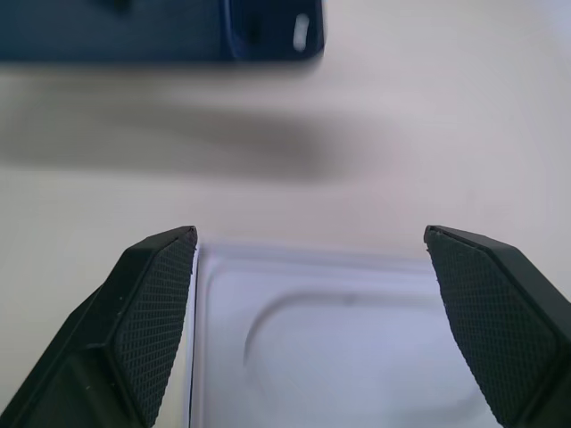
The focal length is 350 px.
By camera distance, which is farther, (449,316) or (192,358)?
(192,358)

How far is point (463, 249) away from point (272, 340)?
8.6 cm

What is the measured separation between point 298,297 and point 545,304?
0.102 meters

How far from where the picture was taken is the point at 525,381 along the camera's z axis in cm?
6.2

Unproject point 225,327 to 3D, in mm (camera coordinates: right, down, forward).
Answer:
(-22, 45, 137)

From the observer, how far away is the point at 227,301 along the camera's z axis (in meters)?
0.143

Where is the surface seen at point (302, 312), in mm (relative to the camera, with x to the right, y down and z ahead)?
(9, 42, 150)

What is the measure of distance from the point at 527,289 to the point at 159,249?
7.3cm

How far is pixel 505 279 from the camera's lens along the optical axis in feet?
0.221

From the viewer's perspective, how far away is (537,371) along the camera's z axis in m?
0.059

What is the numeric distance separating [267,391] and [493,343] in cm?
8.6

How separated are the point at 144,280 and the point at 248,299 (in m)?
0.084

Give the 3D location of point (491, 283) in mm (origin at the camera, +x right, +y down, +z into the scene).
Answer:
(43, 14, 71)

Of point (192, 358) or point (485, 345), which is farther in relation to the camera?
point (192, 358)

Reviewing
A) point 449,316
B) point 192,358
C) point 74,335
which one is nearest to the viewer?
point 74,335

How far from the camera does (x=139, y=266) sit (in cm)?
6.9

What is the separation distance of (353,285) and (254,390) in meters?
0.062

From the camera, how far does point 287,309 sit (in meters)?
0.149

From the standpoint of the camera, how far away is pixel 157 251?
74 millimetres

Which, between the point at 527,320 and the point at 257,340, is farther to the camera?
the point at 257,340

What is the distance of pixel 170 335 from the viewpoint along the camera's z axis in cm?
7.6

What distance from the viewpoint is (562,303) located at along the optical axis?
0.061 metres

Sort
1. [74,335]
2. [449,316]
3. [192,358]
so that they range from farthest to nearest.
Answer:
[192,358]
[449,316]
[74,335]
